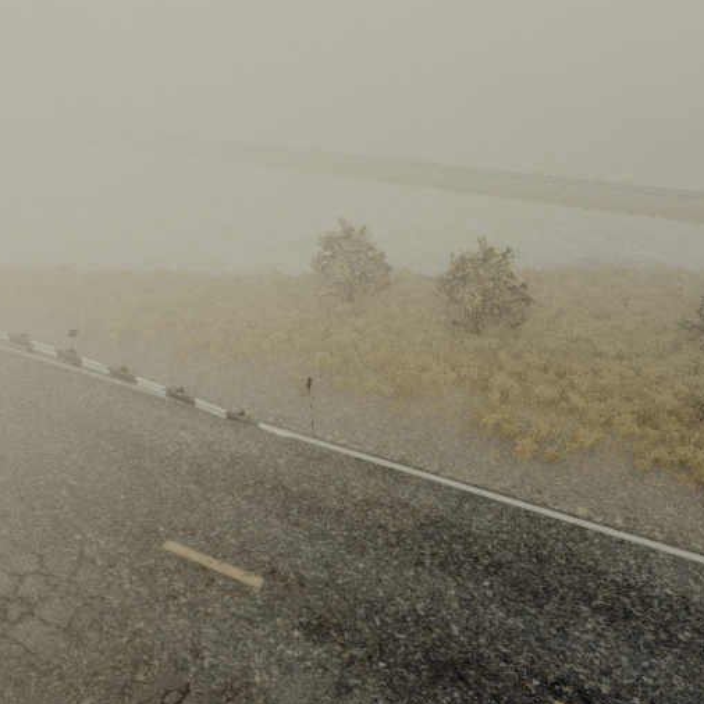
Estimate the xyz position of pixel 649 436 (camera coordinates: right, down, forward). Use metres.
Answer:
(8.04, 2.26, 11.53)

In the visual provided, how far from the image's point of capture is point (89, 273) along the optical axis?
19.5m

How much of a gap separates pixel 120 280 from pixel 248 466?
1309cm

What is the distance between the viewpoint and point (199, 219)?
28.9m

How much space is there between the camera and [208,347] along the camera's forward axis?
15.7 meters

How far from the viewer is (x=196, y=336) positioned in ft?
50.6

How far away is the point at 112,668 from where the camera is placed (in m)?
7.68

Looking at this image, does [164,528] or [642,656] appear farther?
[164,528]

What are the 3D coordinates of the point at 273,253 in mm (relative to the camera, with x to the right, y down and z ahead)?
(-4079, -5259, 23747)

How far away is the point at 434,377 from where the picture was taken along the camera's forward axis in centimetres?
1395

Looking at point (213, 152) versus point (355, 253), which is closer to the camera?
point (355, 253)

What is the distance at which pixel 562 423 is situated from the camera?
1199 cm

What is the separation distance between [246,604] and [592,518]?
733cm

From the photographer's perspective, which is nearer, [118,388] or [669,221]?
[118,388]

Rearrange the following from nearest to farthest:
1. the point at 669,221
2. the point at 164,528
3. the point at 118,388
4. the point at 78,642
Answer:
the point at 78,642 → the point at 164,528 → the point at 118,388 → the point at 669,221

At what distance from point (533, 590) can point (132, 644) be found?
22.9 ft

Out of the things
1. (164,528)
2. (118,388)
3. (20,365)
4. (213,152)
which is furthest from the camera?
(213,152)

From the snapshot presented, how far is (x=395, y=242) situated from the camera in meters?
25.0

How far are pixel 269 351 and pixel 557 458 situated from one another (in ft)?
31.4

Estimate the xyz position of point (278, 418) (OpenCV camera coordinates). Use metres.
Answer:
(-1.97, 1.79, 12.66)

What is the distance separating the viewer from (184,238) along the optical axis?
2587 centimetres

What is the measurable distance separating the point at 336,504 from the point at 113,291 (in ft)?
48.0
